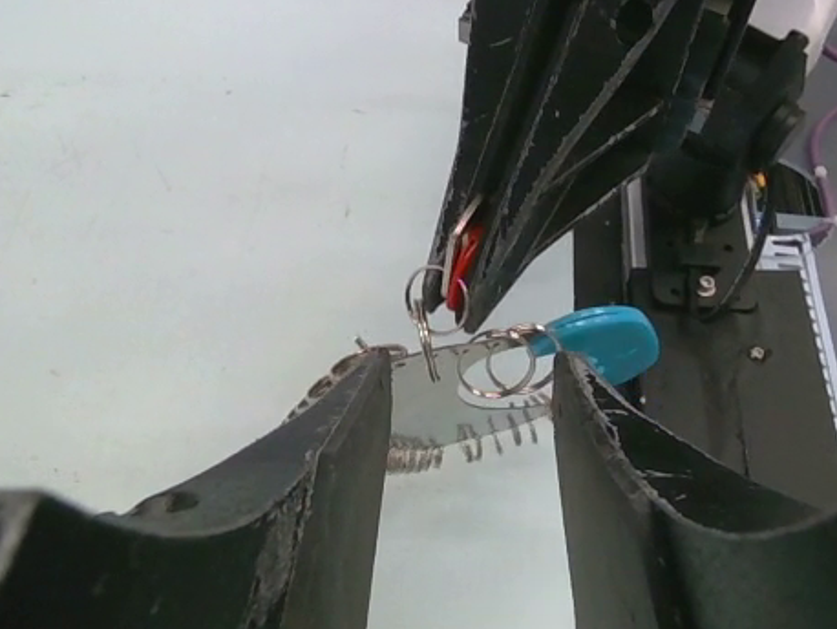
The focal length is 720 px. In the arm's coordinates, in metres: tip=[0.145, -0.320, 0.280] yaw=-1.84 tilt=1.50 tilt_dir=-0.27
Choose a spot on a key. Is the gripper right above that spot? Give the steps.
Key: pixel (461, 266)
Where the gripper would land: (467, 619)
Offset right in the picture ≈ -0.002 m
Offset up in the picture ≈ 0.033 m
Picture right, in the arm's axes = (cos(yaw), sin(yaw)) = (cos(-1.84), sin(-1.84)) = (-0.266, -0.964)
Picture up, in the arm's axes = (-sin(yaw), cos(yaw)) = (0.964, -0.266)
Move = offset right × picture right + offset up × picture up = -0.002 × (-0.266, -0.964) + 0.033 × (0.964, -0.266) = (0.032, -0.007) m
Target = tip + move = (0.145, -0.320) + (0.032, -0.007) = (0.177, -0.327) m
Length of the move = √(0.032² + (-0.007)²) = 0.033 m
Lined up (within 0.02 m)? 0.033 ≥ 0.02, so no
